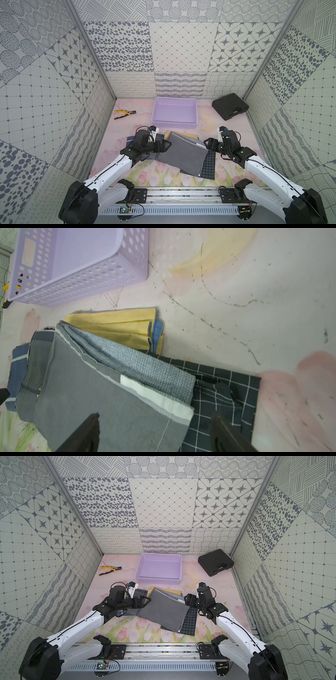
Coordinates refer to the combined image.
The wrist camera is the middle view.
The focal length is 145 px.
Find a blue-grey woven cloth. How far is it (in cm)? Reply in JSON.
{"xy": [137, 365], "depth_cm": 17.8}
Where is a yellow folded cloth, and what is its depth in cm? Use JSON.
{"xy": [116, 323], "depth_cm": 25.3}
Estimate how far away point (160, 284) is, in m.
0.235
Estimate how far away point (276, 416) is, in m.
0.145
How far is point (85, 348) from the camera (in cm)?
21.8
